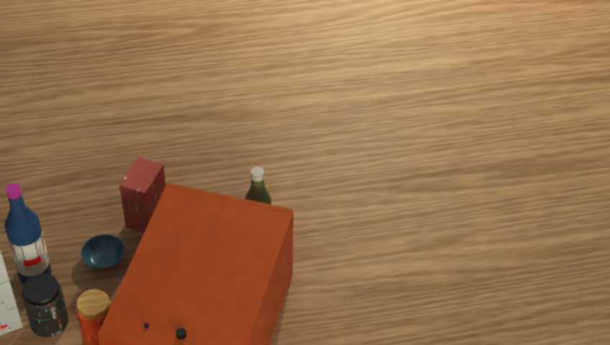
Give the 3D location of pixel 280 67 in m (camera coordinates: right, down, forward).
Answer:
(-0.066, -0.288, 3.202)

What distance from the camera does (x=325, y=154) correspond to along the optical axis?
9.807ft

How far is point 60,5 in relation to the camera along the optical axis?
11.027 ft

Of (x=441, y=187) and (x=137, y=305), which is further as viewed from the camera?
(x=441, y=187)

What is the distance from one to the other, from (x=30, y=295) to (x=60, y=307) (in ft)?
0.24

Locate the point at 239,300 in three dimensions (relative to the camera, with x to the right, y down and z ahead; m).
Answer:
(-0.135, 0.263, 2.401)

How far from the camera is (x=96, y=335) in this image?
2.51 meters

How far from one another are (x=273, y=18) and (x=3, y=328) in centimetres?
122.4

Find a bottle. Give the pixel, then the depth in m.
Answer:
[25, 237], 2.568 m

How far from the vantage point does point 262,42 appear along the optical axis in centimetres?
326.7

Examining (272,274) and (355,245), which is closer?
(272,274)

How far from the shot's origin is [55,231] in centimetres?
280.9

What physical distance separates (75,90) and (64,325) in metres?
0.77

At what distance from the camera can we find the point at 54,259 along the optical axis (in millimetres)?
2751

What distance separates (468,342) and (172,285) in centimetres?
68.3

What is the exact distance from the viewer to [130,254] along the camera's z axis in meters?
2.77

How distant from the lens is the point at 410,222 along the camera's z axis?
2.84 metres

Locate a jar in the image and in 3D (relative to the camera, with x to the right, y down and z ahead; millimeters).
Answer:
(44, 305), at (-559, 287, 2521)

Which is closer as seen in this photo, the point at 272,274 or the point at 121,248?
the point at 272,274
